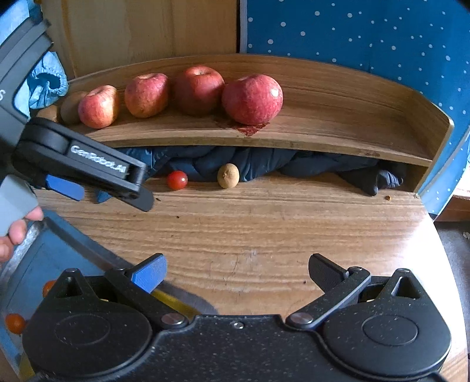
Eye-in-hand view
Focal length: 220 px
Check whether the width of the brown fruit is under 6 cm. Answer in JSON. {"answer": true}
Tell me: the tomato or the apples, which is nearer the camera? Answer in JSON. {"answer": "apples"}
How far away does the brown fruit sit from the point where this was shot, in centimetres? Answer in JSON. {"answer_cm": 25.2}
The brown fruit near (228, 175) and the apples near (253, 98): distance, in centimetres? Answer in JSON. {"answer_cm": 9.2}
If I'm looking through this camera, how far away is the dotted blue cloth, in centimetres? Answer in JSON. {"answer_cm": 20.5}
